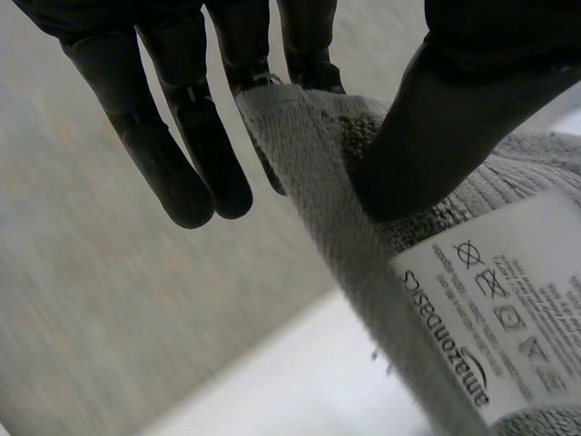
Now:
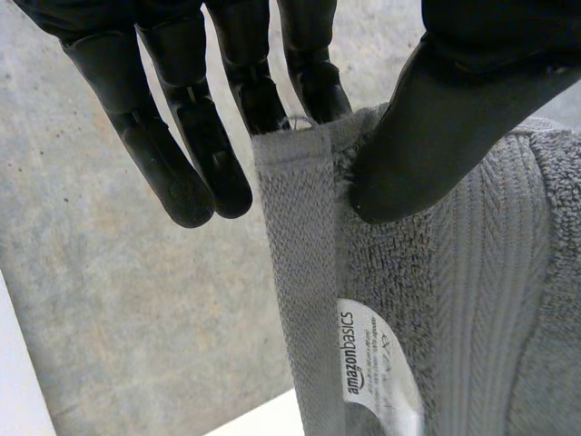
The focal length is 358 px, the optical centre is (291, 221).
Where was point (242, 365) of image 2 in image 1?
[222, 319]
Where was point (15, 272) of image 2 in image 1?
out of view
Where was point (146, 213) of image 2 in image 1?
[64, 162]
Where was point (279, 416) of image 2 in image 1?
[271, 367]
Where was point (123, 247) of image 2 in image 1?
[44, 209]
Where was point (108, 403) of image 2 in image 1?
[71, 391]
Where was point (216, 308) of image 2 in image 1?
[177, 261]
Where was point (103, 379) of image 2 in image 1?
[58, 366]
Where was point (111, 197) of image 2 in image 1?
[10, 149]
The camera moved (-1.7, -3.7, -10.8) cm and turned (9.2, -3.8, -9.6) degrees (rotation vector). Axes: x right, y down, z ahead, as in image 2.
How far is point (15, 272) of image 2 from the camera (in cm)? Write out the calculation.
Match in image 1: out of view, so can't triangulate
Depth by eye ≈ 57.8 cm
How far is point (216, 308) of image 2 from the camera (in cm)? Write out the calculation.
Match in image 1: (177, 261)
Lens distortion: small
Corrected for the turn = (177, 261) rotated by (-9.2, 3.8, 9.6) degrees = (190, 301)
Disparity in x = 190 − 216 = -26 px
Pixels from centre = 190 − 291 = -101 px
Depth = (focal length × move right − pixels from centre × move ahead) ÷ disparity = (358 × (-1.7) − (-101) × (-10.8)) ÷ (-26) = (-608.6 − 1090.8) ÷ (-26) = -1699.4 ÷ (-26) = 65.4 cm
